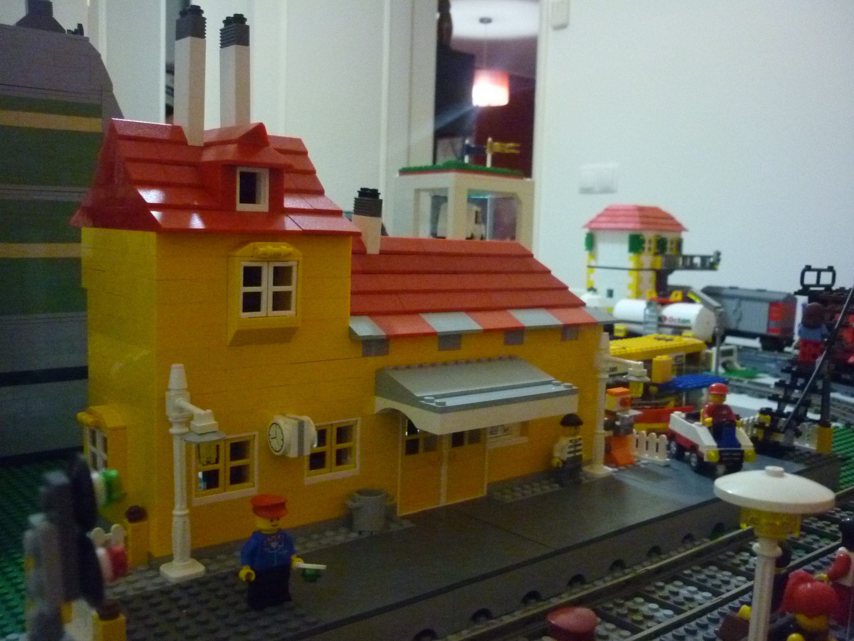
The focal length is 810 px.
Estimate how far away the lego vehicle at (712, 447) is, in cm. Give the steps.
Edge pixels: (669, 442), (756, 453)
Physical size ≈ 5.8 cm
Apparent size = √((756 - 669)² + (453 - 442)²) = 88 px
Depth = focal length × physical size / apparent size = 810 × 5.8 / 88 = 53.4 cm
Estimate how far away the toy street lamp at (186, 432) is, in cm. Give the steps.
Edge pixels: (182, 364), (175, 582)
Physical size ≈ 8.7 cm
Apparent size = √((182 - 175)² + (582 - 364)²) = 218 px
Depth = focal length × physical size / apparent size = 810 × 8.7 / 218 = 32.3 cm
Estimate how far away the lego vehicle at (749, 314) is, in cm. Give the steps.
Edge pixels: (702, 291), (797, 300)
Physical size ≈ 15.7 cm
Apparent size = √((797 - 702)² + (300 - 291)²) = 95 px
Depth = focal length × physical size / apparent size = 810 × 15.7 / 95 = 133.9 cm
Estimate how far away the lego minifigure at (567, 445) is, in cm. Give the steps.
Edge pixels: (572, 413), (564, 486)
Physical size ≈ 4.3 cm
Apparent size = √((572 - 564)² + (486 - 413)²) = 73 px
Depth = focal length × physical size / apparent size = 810 × 4.3 / 73 = 47.7 cm
